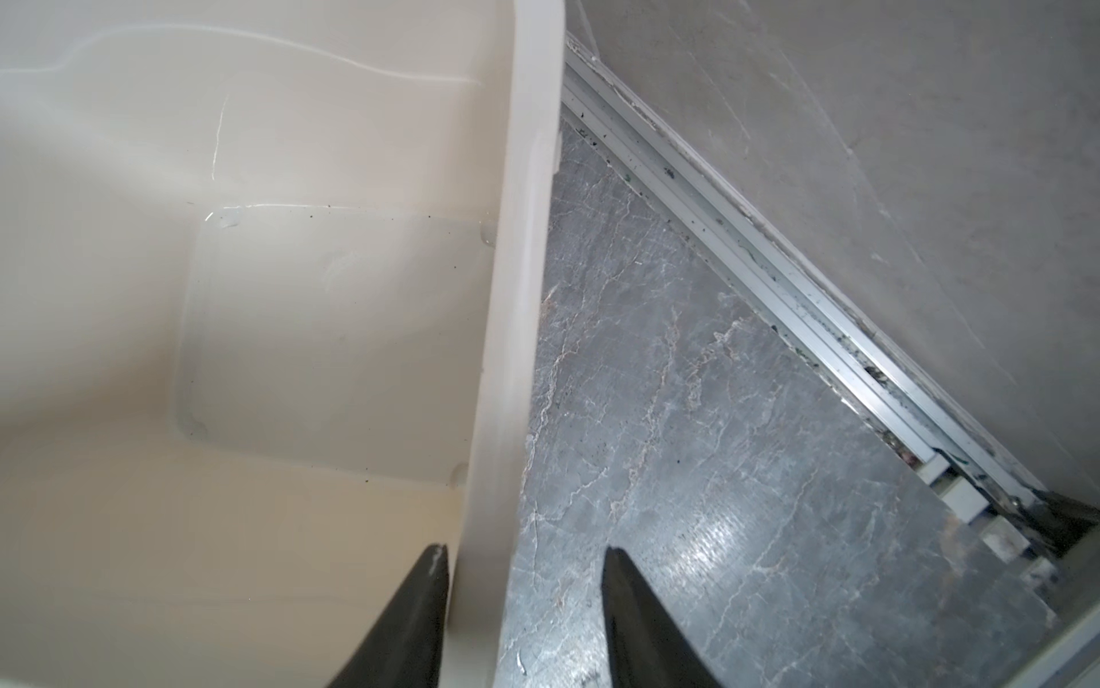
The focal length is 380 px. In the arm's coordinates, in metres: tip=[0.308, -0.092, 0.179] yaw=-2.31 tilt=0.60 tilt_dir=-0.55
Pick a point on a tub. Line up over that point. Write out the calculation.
Tub: at (277, 173)
Going straight down, the gripper lands at: (532, 564)
Error right in the picture ≈ -0.183 m
Error up in the picture ≈ 0.171 m
Picture right, in the arm's axes = (cos(yaw), sin(yaw)) = (cos(-2.31), sin(-2.31)) = (-0.674, -0.739)
Picture up, in the arm's axes = (-sin(yaw), cos(yaw)) = (0.739, -0.674)
Move = error right × picture right + error up × picture up = -0.183 × (-0.674, -0.739) + 0.171 × (0.739, -0.674) = (0.250, 0.020) m
Target = tip + move = (0.308, -0.092) + (0.250, 0.020) = (0.558, -0.072) m
Length of the move = √(0.250² + 0.020²) = 0.251 m
Lined up already (within 0.02 m)? 0.251 ≥ 0.02, so no
